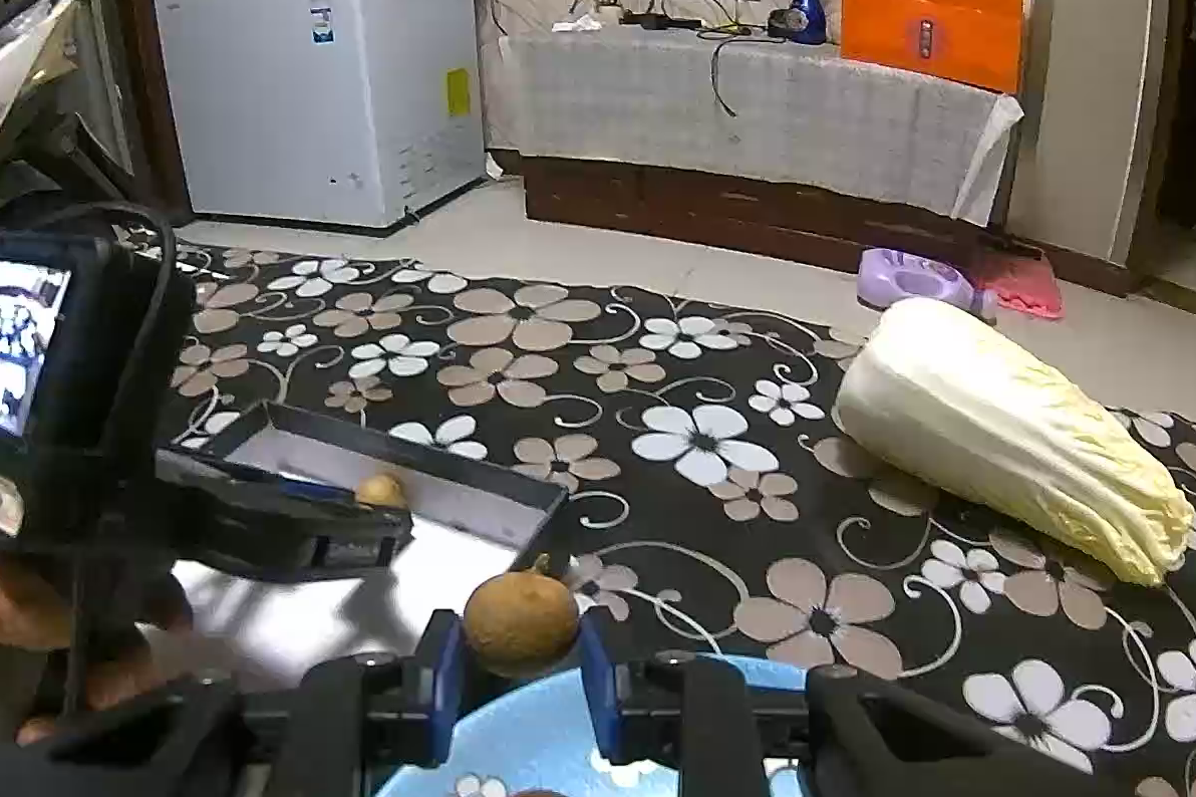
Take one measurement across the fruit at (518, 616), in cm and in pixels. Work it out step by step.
Actual size ~ 2.0 cm
Edges: (498, 576), (545, 669)
Apparent size = sqrt((545 - 498)**2 + (669 - 576)**2) = 104 px
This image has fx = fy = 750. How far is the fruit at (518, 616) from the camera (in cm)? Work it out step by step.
Distance = focal length * actual size / apparent size = 750 * 2.0 / 104 = 14.4 cm
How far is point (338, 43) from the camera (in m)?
1.625
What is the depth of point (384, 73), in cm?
170.8
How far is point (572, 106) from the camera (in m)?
1.704
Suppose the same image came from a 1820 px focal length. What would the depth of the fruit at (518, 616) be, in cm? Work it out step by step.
Distance = focal length * actual size / apparent size = 1820 * 2.0 / 104 = 35.0 cm
